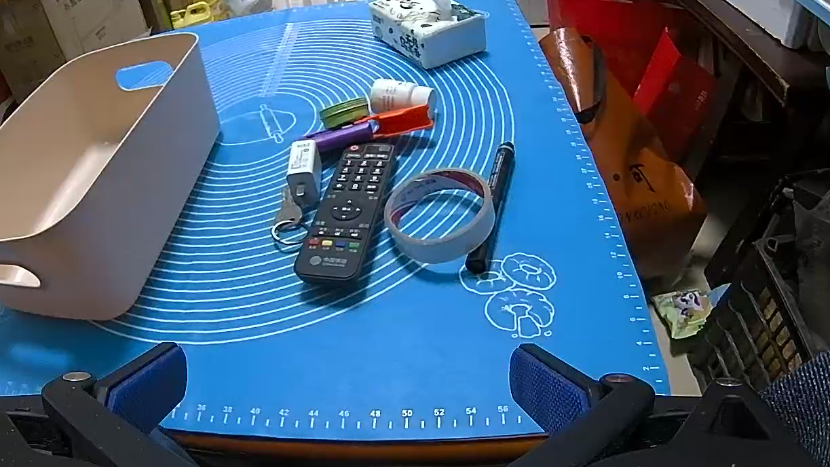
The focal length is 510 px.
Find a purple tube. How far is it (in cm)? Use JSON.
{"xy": [333, 139], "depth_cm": 46.5}
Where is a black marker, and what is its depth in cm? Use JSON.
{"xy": [477, 262], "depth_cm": 35.8}
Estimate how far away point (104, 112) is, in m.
0.553
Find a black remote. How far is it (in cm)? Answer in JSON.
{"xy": [345, 225], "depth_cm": 38.9}
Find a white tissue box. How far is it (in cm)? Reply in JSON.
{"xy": [405, 22], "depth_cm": 56.5}
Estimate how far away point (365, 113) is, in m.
0.487
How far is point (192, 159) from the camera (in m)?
0.474
